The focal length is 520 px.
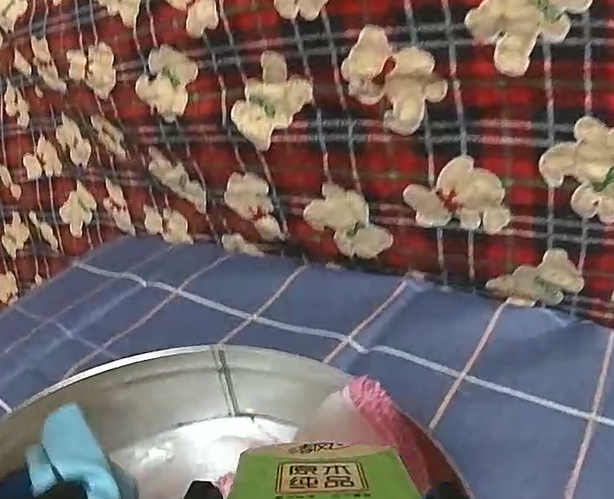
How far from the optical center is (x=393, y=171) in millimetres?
370

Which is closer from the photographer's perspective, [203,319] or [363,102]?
[363,102]

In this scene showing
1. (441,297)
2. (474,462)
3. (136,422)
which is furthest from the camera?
(441,297)

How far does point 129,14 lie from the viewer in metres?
0.415

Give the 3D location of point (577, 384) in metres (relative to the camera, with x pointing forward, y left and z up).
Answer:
(0.293, -0.174, -0.079)

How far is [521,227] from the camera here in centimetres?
34.1

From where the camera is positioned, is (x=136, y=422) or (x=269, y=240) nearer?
(x=136, y=422)

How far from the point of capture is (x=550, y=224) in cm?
32.8

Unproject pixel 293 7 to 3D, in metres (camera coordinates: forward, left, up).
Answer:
(0.337, 0.010, 0.171)

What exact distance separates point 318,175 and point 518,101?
167 millimetres

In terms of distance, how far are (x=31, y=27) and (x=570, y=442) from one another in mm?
622

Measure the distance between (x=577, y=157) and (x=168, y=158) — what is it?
0.361 m

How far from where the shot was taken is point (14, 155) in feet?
2.218

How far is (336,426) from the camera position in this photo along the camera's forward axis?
19.8 cm

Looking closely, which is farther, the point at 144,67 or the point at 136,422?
the point at 144,67

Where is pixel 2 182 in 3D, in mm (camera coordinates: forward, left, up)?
(712, 468, 126)

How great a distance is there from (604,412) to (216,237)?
39.7 cm

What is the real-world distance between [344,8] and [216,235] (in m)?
0.283

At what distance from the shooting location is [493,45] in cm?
28.6

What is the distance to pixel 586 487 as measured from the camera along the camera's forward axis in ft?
0.740

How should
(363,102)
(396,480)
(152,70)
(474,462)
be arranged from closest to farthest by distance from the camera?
(396,480) < (474,462) < (363,102) < (152,70)

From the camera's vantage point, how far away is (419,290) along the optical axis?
0.407m

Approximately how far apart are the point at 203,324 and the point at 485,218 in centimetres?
23.2
